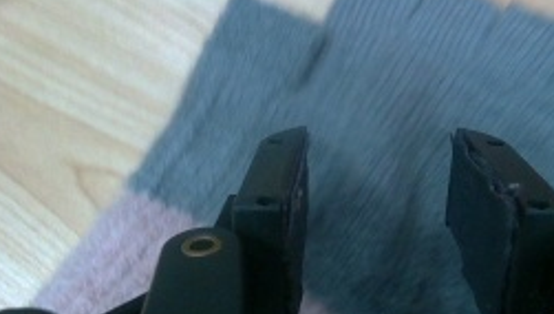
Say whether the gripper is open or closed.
open
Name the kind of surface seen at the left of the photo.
light wood-grain surface
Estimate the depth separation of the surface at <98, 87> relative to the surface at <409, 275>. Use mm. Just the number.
56
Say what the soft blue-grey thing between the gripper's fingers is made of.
fabric
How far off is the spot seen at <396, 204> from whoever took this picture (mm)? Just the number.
102
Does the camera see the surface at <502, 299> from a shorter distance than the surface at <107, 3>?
yes
